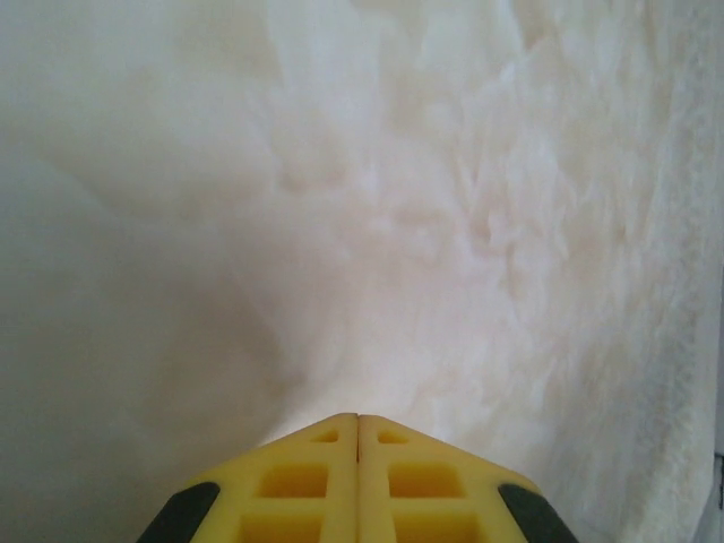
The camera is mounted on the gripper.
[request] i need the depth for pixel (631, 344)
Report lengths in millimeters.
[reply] ~280 millimeters.
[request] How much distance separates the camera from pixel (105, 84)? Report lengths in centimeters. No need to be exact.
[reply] ~7 centimeters.
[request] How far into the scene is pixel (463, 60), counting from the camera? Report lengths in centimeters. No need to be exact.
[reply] ~14 centimeters.
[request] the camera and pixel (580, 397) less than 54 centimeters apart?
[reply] Yes.
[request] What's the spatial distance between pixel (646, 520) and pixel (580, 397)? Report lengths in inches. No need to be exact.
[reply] ~8 inches.
